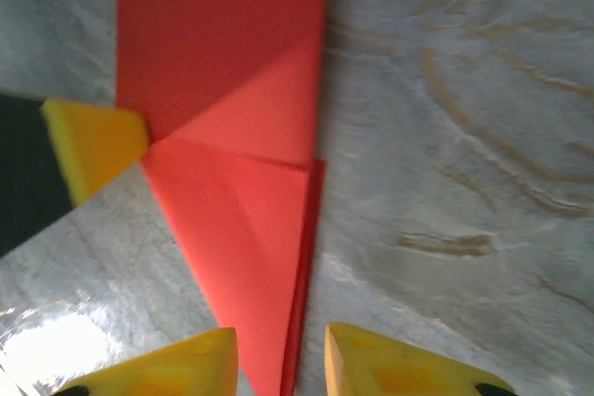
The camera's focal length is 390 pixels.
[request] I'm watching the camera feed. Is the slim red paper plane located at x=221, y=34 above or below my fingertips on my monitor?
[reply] Above
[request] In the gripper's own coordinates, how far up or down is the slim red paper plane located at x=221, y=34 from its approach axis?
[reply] 6.6 cm up
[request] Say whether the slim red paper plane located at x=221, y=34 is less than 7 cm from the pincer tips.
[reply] No
